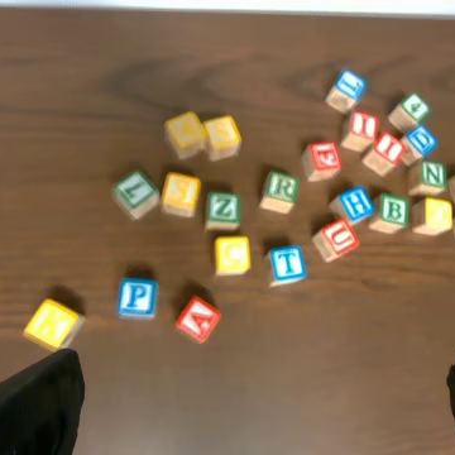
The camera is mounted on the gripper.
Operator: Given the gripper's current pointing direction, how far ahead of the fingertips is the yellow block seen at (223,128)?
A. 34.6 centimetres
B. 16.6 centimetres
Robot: A. 34.6 centimetres
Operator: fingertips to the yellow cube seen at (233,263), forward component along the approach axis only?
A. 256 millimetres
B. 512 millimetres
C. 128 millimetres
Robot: A. 256 millimetres
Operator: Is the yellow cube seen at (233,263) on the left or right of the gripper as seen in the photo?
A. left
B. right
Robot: A. left
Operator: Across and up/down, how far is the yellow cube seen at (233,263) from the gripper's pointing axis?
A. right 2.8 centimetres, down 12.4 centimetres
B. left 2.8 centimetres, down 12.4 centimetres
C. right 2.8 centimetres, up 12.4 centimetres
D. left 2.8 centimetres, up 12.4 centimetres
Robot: B. left 2.8 centimetres, down 12.4 centimetres
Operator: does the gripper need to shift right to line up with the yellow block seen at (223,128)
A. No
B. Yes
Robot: A. No
